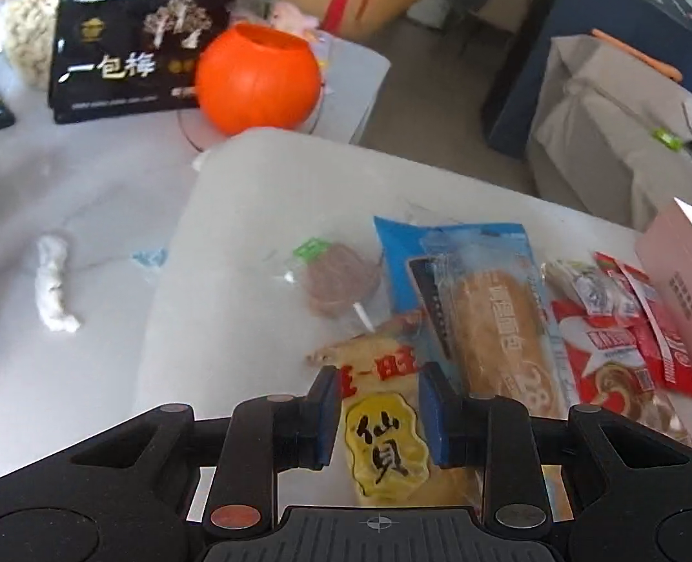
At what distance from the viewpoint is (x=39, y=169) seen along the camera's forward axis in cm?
42.1

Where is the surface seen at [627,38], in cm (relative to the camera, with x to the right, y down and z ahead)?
(108.5, -94.0, 147.2)

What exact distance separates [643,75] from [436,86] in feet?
3.868

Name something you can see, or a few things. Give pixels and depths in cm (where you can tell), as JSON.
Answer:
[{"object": "orange pumpkin bowl", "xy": [257, 79], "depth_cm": 49.1}, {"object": "white tabletop", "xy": [247, 196], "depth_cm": 29.1}, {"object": "blue bag", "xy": [426, 238]}, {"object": "long bread packet", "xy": [494, 322], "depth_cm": 17.9}, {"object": "yellow rice cracker pack", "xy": [386, 446]}, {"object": "black pouch", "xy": [130, 53], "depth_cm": 49.3}]

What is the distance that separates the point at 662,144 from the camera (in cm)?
128.9

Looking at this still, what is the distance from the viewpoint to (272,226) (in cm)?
27.5

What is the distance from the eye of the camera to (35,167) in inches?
16.56

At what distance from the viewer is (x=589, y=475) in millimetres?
73

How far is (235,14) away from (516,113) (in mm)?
1563

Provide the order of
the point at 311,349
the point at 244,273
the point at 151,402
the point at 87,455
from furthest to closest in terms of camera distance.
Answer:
the point at 244,273 > the point at 311,349 > the point at 151,402 > the point at 87,455

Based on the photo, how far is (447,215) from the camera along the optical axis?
0.339 metres

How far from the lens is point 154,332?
0.709 feet

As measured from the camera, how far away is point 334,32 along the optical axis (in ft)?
5.365

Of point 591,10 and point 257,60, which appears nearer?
point 257,60

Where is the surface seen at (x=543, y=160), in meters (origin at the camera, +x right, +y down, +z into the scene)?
(0.712, -0.434, 1.607)

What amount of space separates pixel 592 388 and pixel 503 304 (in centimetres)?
9.4

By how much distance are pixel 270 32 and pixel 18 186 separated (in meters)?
0.345

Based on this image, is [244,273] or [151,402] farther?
[244,273]
